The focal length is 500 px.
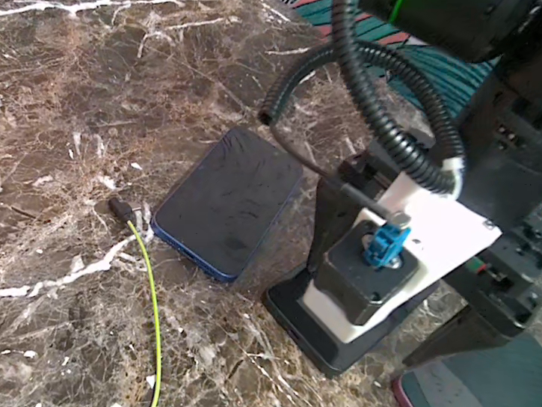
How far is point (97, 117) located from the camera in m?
0.391

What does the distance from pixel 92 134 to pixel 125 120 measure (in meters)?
0.036

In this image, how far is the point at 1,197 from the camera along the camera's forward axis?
0.987 ft

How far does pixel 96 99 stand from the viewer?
407 mm

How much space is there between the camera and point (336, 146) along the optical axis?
0.516m

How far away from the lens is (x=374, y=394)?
340 mm

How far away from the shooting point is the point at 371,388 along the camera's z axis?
34.1 centimetres

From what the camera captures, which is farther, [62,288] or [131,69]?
[131,69]

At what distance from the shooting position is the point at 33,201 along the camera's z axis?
12.22 inches

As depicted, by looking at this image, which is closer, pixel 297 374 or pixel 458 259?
pixel 458 259

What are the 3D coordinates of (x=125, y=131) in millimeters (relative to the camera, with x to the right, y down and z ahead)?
(-117, -54, 397)

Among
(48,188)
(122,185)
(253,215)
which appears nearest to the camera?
(48,188)

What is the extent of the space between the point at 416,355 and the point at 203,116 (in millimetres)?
250

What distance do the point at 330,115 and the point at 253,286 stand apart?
247mm

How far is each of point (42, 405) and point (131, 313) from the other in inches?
3.02

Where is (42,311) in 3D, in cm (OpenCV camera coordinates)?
(-13.0, 5.7, 26.4)

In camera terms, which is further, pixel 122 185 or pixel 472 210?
pixel 122 185

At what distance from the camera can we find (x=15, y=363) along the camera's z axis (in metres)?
0.237

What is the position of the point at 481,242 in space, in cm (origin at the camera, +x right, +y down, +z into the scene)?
(9.7, 2.0, 27.4)

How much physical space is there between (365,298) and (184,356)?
11.4 cm

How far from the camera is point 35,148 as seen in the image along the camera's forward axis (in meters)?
0.341

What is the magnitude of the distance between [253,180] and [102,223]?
133 millimetres

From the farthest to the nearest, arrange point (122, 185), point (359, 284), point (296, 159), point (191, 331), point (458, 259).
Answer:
1. point (296, 159)
2. point (122, 185)
3. point (191, 331)
4. point (458, 259)
5. point (359, 284)
